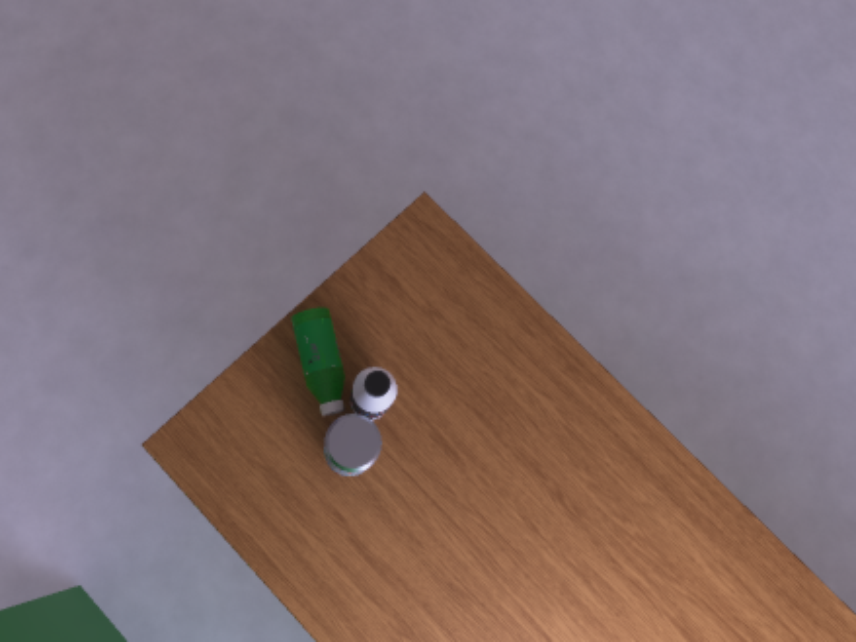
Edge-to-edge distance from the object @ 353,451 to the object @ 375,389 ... 1.0 centimeters
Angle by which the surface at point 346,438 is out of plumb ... 90 deg
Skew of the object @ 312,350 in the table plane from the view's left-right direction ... 75 deg
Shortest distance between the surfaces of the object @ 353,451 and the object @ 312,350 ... 1.5 centimeters
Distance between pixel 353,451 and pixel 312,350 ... 15.8 centimeters
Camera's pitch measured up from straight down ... 15 deg
